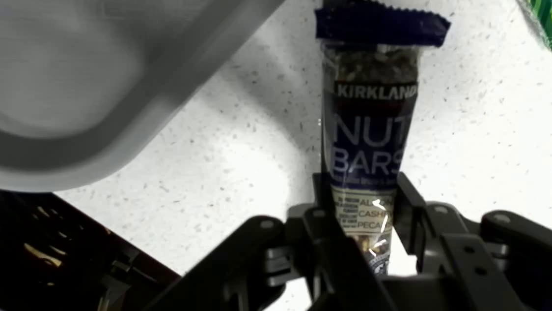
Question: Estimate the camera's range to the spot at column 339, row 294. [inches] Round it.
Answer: 3 in.

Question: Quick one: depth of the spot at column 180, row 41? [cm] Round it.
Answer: 16 cm from the camera.

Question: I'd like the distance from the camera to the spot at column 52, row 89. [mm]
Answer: Estimated at 165 mm.

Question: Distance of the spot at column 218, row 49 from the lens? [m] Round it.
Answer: 0.15 m from the camera.

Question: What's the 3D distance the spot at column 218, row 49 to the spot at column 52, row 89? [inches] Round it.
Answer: I'd say 3 in.

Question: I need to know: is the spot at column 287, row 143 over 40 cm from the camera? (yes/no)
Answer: No

